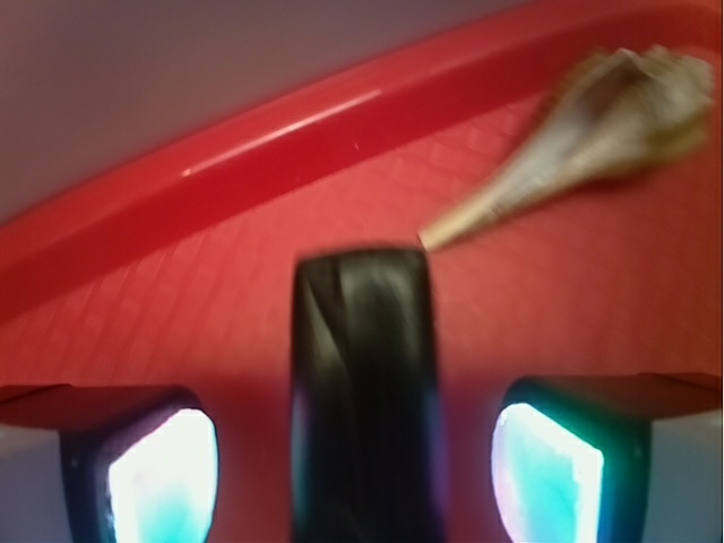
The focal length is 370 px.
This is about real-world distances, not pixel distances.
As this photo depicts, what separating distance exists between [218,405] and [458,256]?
74mm

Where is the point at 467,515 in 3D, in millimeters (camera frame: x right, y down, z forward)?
(31, 60, 90)

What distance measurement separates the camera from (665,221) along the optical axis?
0.10m

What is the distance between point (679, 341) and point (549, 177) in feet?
0.20

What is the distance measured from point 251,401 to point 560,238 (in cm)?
9.3

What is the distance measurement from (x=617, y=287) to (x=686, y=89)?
0.05 m

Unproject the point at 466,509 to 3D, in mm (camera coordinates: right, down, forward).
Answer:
(31, 58, 90)

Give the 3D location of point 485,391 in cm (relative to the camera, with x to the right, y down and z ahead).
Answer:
(3.6, 2.9, 9.4)

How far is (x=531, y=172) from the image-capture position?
93 mm

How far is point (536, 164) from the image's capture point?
9.3 cm

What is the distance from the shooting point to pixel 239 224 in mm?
102

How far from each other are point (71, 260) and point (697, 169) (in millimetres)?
184

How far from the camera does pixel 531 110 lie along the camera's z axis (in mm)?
106

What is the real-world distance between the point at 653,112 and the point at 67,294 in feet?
0.52

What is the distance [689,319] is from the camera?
9.6 cm

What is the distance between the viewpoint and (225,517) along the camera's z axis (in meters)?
0.09

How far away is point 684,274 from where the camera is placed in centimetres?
9.8

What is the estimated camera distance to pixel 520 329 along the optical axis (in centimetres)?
9.6
